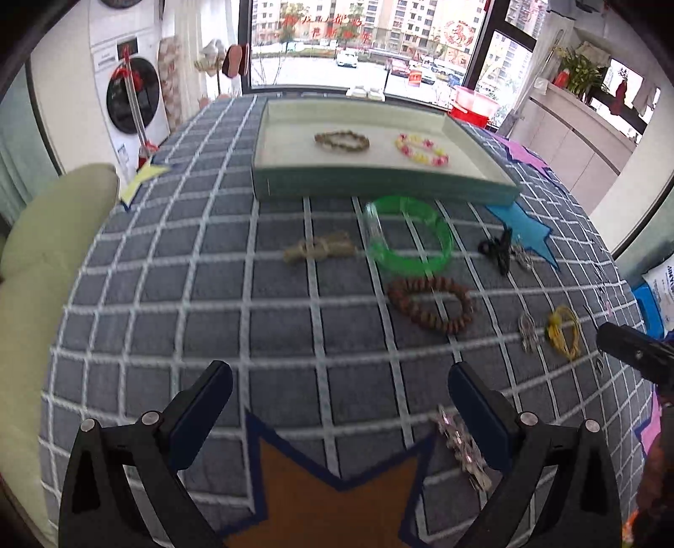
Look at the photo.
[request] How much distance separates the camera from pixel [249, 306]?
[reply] Approximately 15.3 centimeters
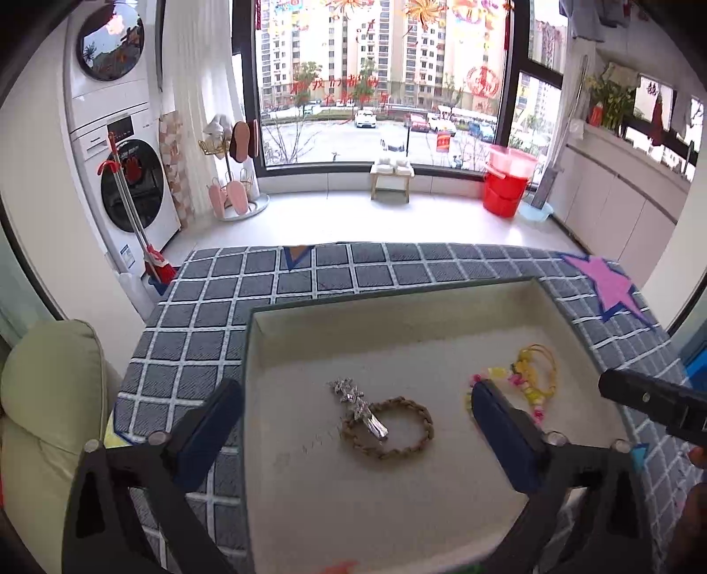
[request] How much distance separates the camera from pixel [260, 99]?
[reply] Approximately 134.5 centimeters
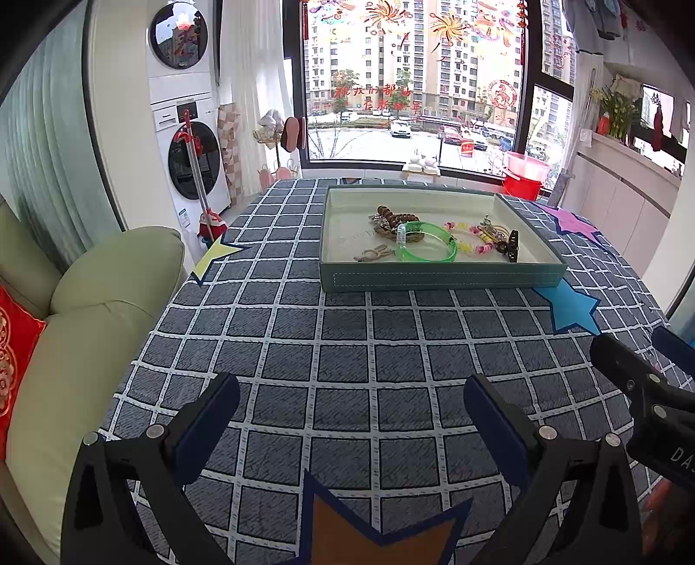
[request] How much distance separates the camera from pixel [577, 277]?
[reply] Approximately 27.7 centimeters
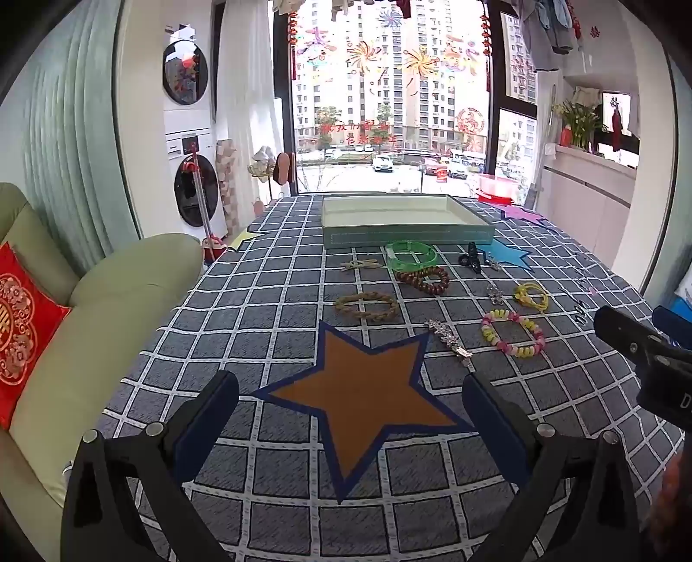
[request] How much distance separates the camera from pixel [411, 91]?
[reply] Approximately 165.5 centimeters
